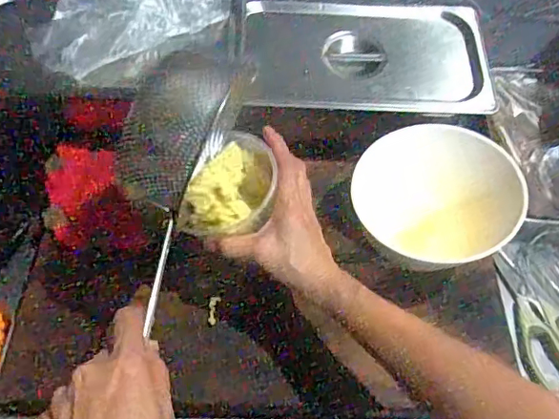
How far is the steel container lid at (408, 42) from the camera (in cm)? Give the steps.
Opposite edges: (244, 50), (487, 58)
Real span ≈ 29.4 cm
Span in the image = √((487 − 244)² + (58 − 50)²) = 243 px
Focal length ≈ 540 px
Depth = focal length × real span ÷ span in the image = 540 × 29.4 ÷ 243 = 65.3 cm
